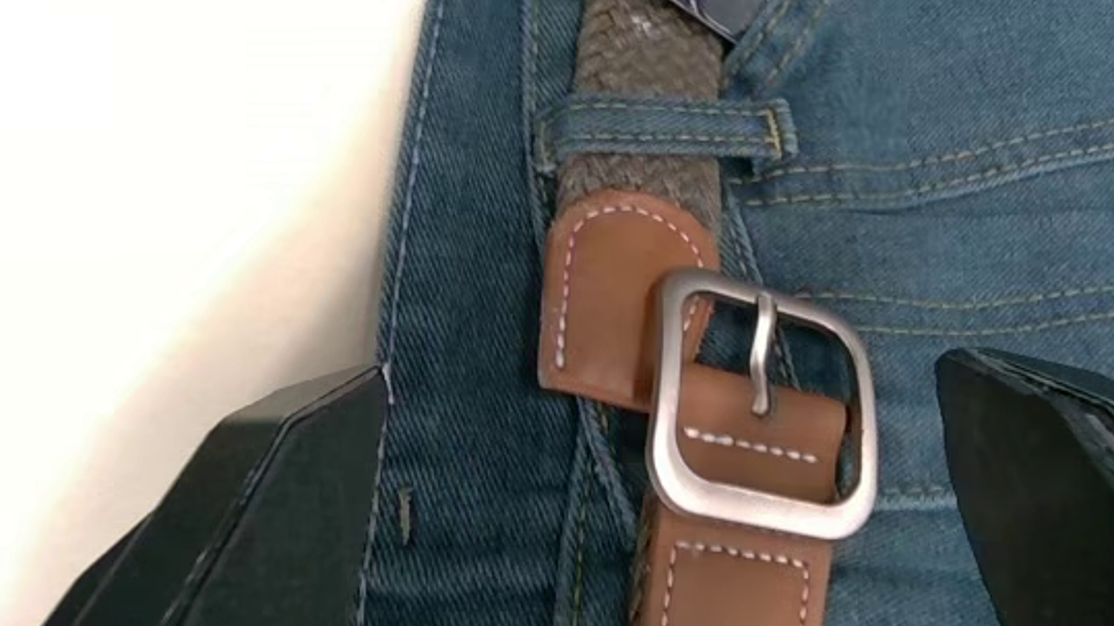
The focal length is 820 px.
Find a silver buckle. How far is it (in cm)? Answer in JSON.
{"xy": [691, 494], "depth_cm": 11.6}
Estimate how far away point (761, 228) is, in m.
0.148
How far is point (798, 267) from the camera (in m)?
0.147
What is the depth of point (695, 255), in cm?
13.2
